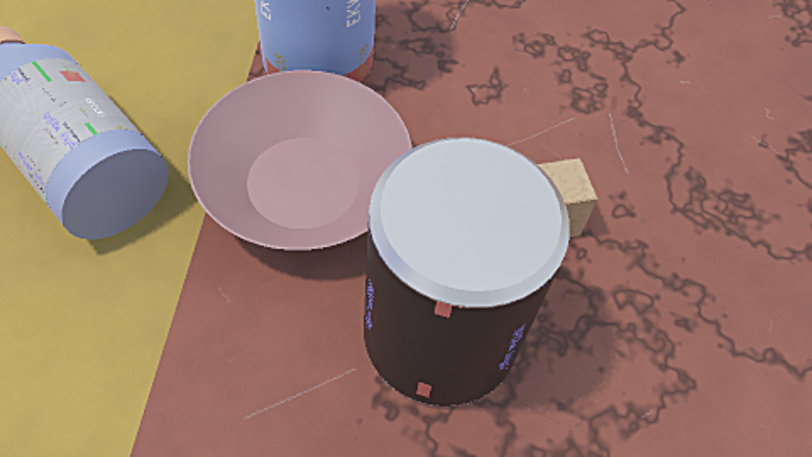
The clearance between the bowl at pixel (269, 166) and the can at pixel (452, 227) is 0.6 inches.
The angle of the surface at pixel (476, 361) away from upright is 0°.
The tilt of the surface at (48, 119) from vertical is 76°.
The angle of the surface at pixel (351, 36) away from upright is 0°.
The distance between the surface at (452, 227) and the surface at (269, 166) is 6.5 inches.
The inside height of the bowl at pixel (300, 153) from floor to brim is 1.0 inches.
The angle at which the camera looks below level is 58°.
